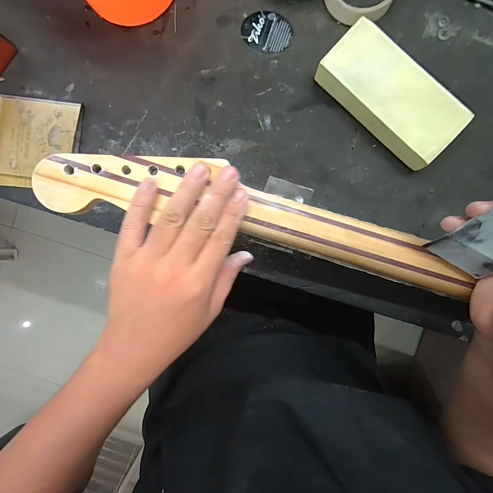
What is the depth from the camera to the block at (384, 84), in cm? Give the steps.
Opposite edges: (335, 44), (447, 146)
Physical span across the line of sight ~ 17.8 cm
Span in the image = sqrt((447 - 335)**2 + (146 - 44)**2) = 151 px
Focal length ~ 250 px
Distance = focal length * physical span / span in the image = 250 * 17.8 / 151 = 29.5 cm
